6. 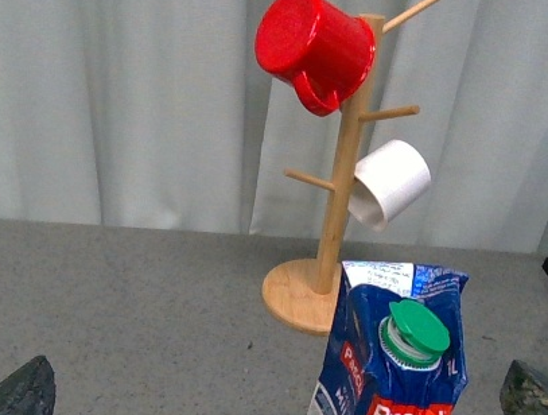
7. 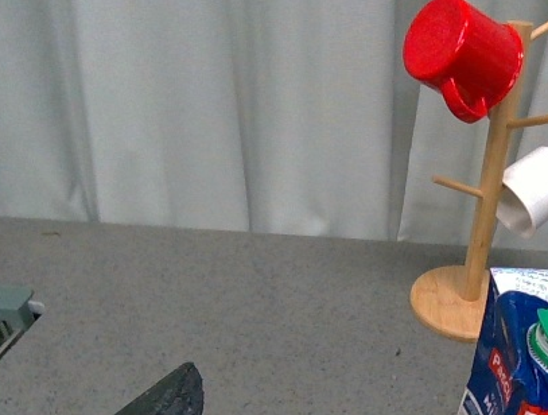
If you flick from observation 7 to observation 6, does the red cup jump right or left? left
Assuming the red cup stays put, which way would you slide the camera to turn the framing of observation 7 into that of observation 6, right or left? right
